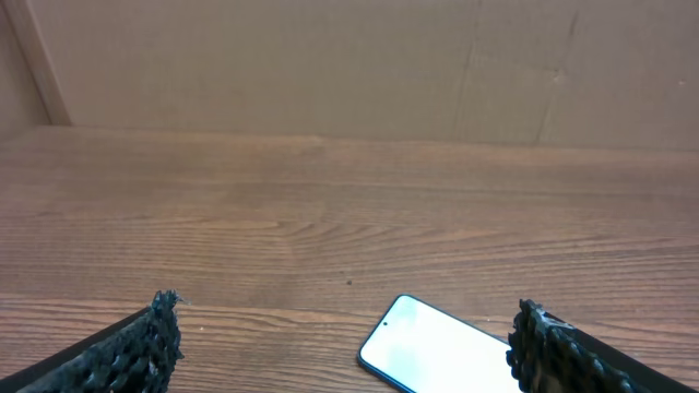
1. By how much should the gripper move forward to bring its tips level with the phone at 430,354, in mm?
109 millimeters
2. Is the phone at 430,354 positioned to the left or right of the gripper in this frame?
right
